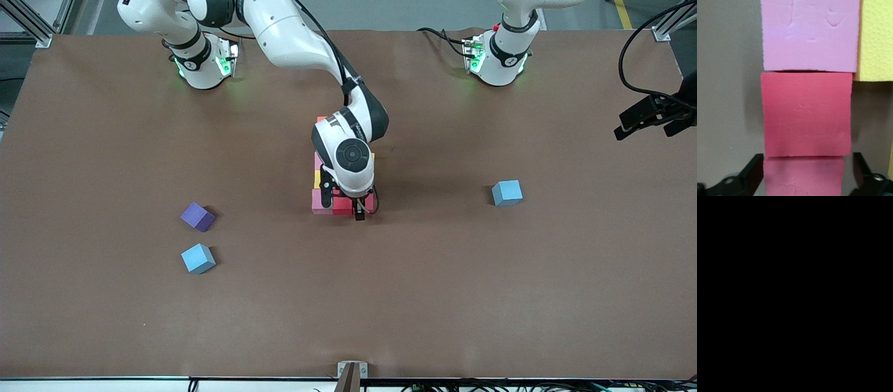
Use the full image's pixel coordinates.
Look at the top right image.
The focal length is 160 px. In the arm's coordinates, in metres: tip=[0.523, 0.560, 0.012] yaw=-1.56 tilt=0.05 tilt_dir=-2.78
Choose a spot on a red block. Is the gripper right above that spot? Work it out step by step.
Red block: pixel (806, 118)
Going straight down, the gripper lands at: (808, 156)
Offset right in the image ~ 0.002 m
Offset up in the image ~ 0.055 m
Image right, in the arm's axes = (cos(yaw), sin(yaw)) = (cos(-1.56), sin(-1.56)) = (0.011, -1.000)
Image up, in the arm's axes = (-sin(yaw), cos(yaw)) = (1.000, 0.011)
Move = offset right * image right + offset up * image up = 0.002 * (0.011, -1.000) + 0.055 * (1.000, 0.011) = (0.055, -0.001) m
New position = tip + move = (0.523, 0.560) + (0.055, -0.001) = (0.578, 0.559) m
Distance to move = sqrt(0.055**2 + (-0.001)**2) = 0.055 m
Lined up (within 0.02 m)? 0.055 >= 0.02, so no
